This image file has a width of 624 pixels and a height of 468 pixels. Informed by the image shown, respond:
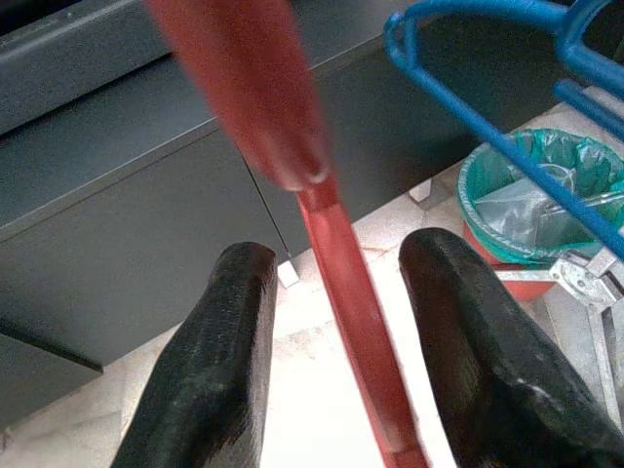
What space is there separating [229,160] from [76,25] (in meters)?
0.224

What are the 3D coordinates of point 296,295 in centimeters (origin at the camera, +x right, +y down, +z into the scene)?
(-4.1, 13.4, 84.9)

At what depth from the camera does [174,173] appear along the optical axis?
43.0 centimetres

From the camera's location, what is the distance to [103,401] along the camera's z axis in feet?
2.673

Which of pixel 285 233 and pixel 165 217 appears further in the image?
pixel 285 233

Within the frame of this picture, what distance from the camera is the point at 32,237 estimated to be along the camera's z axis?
0.404 metres

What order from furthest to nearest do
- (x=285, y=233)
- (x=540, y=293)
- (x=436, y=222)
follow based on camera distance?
(x=436, y=222)
(x=540, y=293)
(x=285, y=233)

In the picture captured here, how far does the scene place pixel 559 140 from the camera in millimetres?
657

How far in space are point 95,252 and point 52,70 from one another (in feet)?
0.696

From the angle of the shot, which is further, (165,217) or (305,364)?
(305,364)

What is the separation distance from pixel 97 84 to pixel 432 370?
0.527m

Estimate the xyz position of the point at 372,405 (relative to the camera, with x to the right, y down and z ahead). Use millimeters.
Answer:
(15, 45, 105)

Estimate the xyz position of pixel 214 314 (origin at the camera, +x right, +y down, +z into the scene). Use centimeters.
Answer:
(-1.7, 1.4, 6.6)

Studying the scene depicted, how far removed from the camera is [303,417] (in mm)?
724

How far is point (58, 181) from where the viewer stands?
0.393 meters

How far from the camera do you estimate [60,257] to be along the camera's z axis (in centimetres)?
43.9

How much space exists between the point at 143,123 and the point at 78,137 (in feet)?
0.240

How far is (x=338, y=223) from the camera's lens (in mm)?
104

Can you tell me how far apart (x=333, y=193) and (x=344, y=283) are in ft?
0.078

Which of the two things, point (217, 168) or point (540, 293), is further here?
point (540, 293)

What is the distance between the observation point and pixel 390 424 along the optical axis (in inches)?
4.01

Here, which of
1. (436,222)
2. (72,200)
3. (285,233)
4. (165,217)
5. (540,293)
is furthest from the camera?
(436,222)

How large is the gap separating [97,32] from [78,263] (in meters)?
0.265
